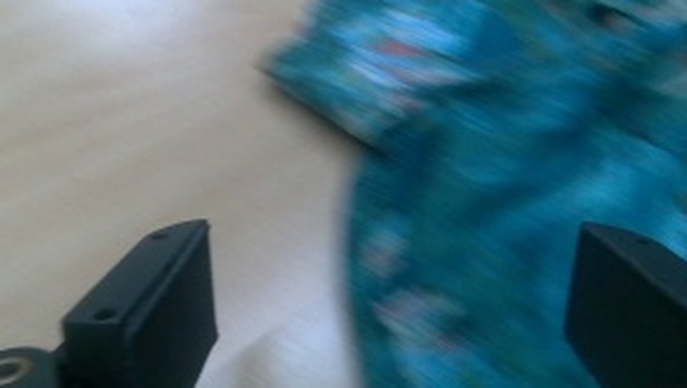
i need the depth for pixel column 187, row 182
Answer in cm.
15.2

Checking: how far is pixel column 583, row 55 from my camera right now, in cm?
17.3

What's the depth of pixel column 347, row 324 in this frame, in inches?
5.1

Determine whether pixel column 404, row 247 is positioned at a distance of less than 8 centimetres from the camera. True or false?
false

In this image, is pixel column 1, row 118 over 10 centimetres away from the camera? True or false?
true

